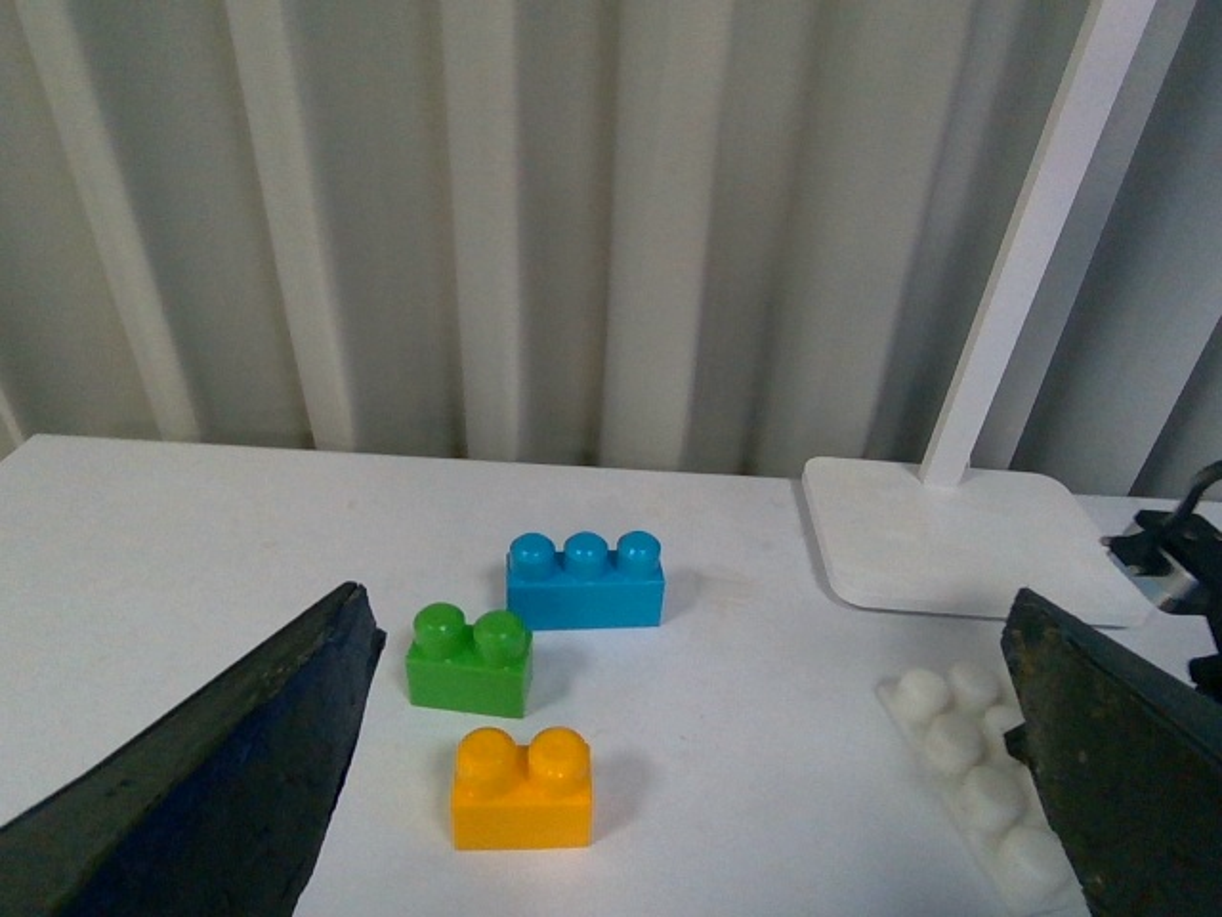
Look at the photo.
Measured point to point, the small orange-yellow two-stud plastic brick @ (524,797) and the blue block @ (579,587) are 145 mm apart.
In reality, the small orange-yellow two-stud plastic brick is 61 mm wide.
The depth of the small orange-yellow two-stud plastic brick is 341 mm.
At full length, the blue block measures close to 95 mm.
